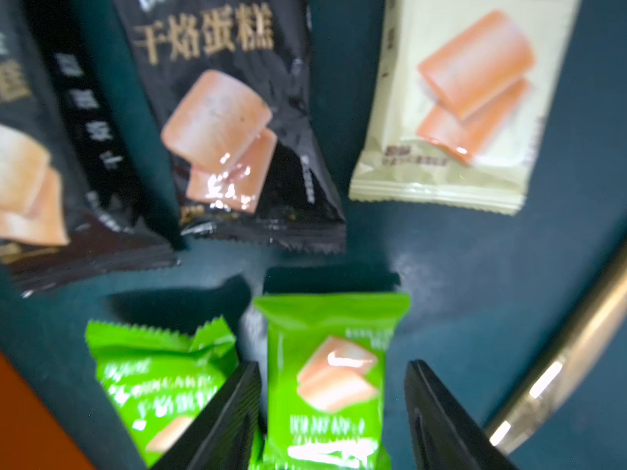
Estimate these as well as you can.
**Question:** How much is the distance from the pale yellow packet located at 468,105 to the outer green packet located at 329,378?
[1] 91 mm
[2] 58 mm
**Answer:** 1

**Question:** How much is the distance from the surface at 444,67 to the wooden knife located at 593,326?
[1] 65 mm
[2] 38 mm
[3] 111 mm
**Answer:** 3

**Question:** How much is the distance from the surface at 222,211 to the surface at 69,263?
[1] 31 mm
[2] 55 mm
**Answer:** 2

**Question:** How much is the distance from the surface at 115,45 to the surface at 279,143?
[1] 57 mm
[2] 81 mm
[3] 41 mm
**Answer:** 1

**Question:** How much is the distance from the surface at 601,53 to the surface at 226,269?
[1] 137 mm
[2] 217 mm
**Answer:** 1

**Question:** is the outer green packet located at 329,378 closer than 40 mm to the camera
[1] Yes
[2] No
**Answer:** 2

